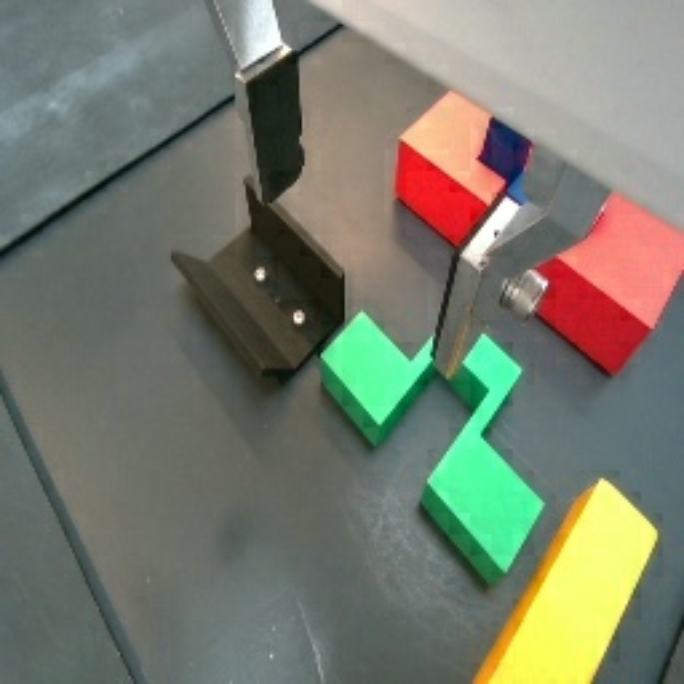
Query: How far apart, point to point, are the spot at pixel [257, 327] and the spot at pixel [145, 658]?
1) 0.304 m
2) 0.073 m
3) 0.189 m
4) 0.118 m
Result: 3) 0.189 m
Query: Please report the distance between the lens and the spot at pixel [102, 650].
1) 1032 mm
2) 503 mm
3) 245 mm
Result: 3) 245 mm
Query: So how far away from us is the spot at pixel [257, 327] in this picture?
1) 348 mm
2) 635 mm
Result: 1) 348 mm
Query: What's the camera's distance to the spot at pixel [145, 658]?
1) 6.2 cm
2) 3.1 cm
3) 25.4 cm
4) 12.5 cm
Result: 3) 25.4 cm
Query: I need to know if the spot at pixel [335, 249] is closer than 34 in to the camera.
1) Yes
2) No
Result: 1) Yes
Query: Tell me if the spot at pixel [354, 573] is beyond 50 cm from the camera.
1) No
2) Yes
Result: 1) No
